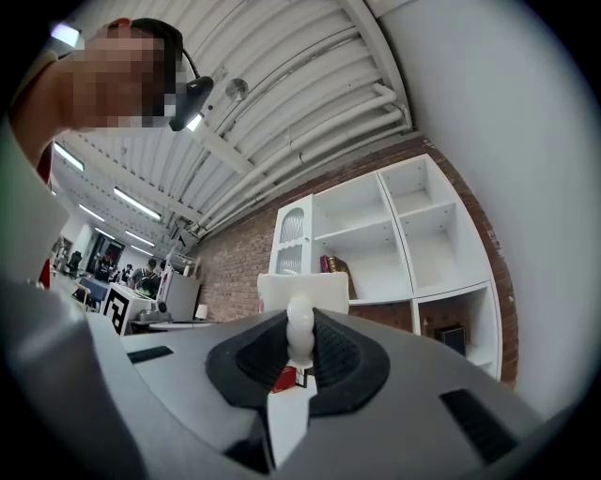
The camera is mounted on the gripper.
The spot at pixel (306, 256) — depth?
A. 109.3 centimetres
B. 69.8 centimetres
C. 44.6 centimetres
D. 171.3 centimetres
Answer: B. 69.8 centimetres
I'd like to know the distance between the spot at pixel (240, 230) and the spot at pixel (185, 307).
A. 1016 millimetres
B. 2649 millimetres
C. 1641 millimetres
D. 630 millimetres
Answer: C. 1641 millimetres
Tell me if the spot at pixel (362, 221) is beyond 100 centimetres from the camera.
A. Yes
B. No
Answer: B. No
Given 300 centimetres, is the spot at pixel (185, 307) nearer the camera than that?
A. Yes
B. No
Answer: A. Yes
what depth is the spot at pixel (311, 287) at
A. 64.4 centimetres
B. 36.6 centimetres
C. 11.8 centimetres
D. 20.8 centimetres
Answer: C. 11.8 centimetres
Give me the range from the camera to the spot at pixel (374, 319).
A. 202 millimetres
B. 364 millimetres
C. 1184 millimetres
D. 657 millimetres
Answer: D. 657 millimetres
